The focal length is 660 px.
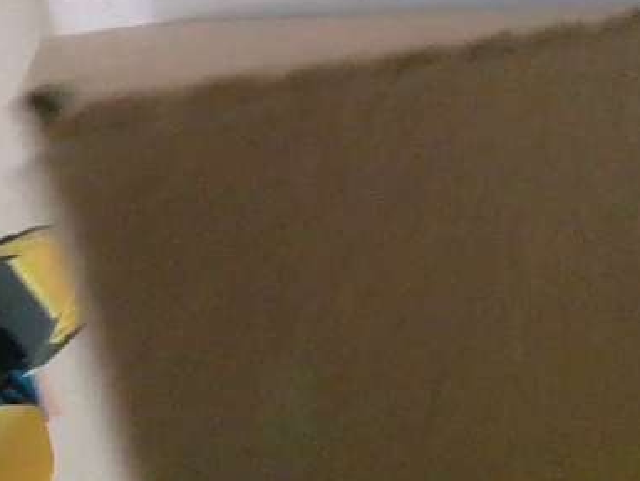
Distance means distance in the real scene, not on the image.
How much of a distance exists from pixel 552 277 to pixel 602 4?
1.60 inches

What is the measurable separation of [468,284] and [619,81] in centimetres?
2.6

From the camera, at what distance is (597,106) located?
66 mm

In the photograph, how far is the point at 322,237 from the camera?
0.060m

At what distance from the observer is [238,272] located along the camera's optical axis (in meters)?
0.058

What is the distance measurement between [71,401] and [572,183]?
2.731ft

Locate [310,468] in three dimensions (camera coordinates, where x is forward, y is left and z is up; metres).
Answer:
(0.065, 0.001, -0.022)

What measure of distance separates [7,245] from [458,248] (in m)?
0.314

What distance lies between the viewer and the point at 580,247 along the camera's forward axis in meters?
0.070

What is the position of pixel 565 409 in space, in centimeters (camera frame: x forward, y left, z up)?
(7.4, -2.7, -1.9)

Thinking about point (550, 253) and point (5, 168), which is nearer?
point (550, 253)

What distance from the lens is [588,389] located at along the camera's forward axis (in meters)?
0.074

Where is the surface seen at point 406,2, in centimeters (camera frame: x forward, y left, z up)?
(12.4, -1.7, 4.6)

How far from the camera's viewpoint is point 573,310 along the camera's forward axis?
72mm

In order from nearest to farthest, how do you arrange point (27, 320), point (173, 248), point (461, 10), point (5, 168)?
point (173, 248) → point (461, 10) → point (27, 320) → point (5, 168)

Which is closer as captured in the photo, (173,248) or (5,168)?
(173,248)

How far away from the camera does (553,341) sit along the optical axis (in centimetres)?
7.2

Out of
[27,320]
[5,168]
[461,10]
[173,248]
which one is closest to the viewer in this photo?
[173,248]

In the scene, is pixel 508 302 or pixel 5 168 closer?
pixel 508 302

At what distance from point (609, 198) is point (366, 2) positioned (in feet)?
0.274

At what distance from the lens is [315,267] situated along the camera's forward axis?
6.1cm

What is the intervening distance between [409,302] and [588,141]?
25 millimetres

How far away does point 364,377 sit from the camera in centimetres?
6.5
